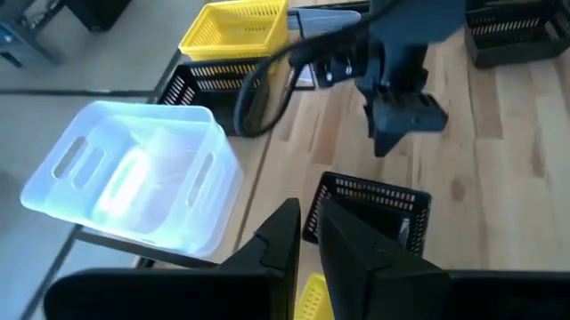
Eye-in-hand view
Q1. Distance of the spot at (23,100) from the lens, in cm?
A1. ~271.2 cm

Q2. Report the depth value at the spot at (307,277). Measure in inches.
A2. ~16.9 in

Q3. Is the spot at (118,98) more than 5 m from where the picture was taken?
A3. no

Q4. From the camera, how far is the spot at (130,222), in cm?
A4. ~37.3 cm

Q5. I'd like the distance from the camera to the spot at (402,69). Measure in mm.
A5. ~279 mm

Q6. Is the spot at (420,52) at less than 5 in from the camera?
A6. no

